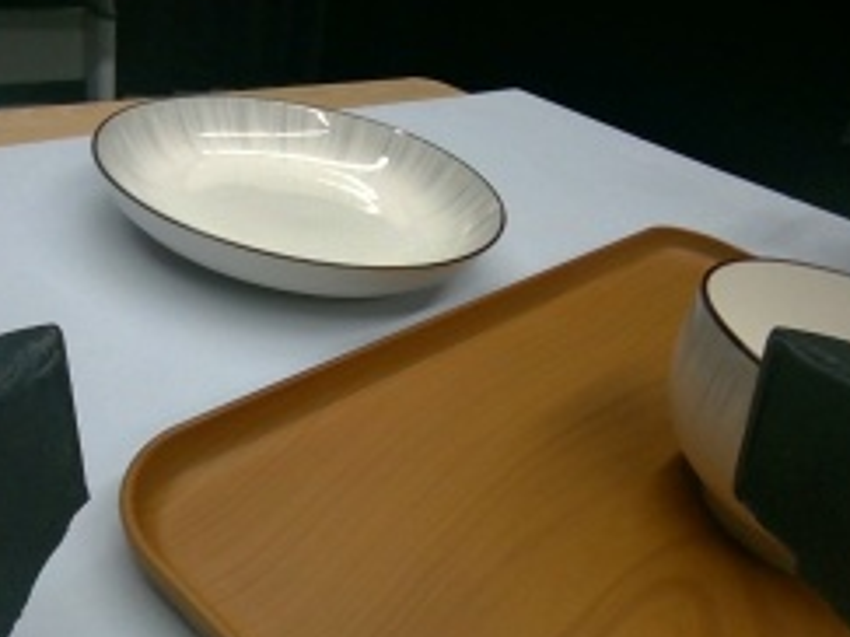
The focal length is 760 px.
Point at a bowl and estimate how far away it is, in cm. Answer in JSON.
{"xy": [292, 194], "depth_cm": 37.7}
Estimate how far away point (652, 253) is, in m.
0.415
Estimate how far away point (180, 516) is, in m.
0.197
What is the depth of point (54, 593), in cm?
17.4
